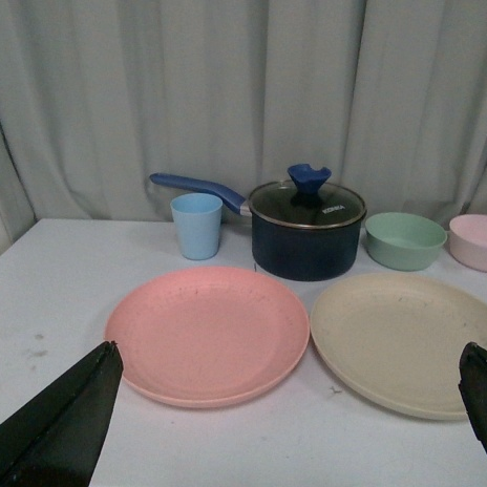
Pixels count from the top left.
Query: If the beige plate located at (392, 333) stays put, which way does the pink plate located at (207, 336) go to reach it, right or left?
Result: right
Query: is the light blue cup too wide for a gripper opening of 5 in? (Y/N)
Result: N
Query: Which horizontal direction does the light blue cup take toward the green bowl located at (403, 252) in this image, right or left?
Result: right
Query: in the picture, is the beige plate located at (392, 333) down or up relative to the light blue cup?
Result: down
